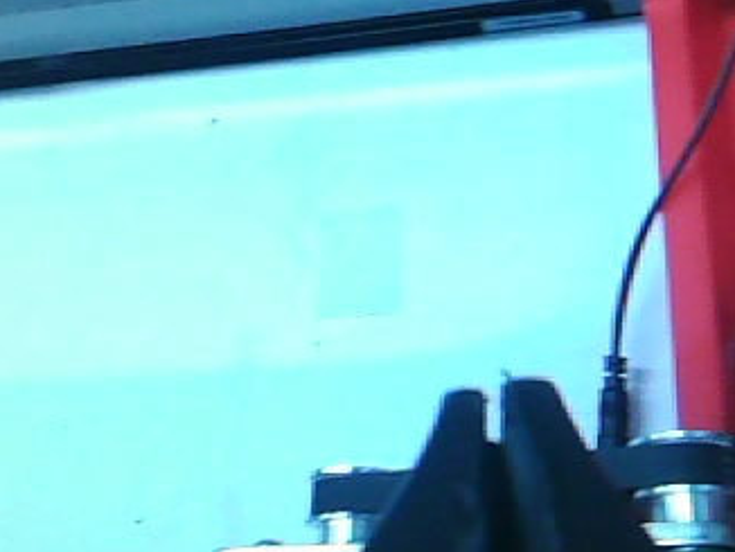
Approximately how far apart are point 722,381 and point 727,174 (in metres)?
0.079

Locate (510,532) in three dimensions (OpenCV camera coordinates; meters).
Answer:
(0.012, 0.021, 0.092)

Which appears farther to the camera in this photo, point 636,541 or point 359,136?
point 359,136

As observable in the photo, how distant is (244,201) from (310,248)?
35 mm

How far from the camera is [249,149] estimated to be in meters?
0.424

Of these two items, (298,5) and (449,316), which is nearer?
(449,316)

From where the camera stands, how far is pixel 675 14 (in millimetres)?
352

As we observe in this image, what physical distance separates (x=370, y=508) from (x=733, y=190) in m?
0.152

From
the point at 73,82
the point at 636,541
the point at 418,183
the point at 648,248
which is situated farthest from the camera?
the point at 73,82

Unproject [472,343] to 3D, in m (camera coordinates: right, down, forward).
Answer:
(0.034, 0.022, 0.365)

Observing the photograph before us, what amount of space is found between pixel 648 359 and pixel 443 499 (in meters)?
0.261

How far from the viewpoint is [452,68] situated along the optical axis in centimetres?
41.0

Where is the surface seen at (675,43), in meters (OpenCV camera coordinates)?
(0.100, -0.075, 0.348)

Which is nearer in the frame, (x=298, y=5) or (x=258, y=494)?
(x=258, y=494)

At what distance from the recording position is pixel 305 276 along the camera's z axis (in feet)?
1.295

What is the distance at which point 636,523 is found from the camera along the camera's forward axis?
0.282 ft

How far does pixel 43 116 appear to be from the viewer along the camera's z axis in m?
0.463

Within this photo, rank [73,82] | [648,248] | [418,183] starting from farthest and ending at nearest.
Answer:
[73,82], [418,183], [648,248]

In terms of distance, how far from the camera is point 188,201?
0.424m

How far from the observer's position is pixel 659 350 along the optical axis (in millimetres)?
339

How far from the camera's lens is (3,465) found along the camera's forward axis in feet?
1.318

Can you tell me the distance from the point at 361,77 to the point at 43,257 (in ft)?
0.446

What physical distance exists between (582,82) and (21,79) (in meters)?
0.234
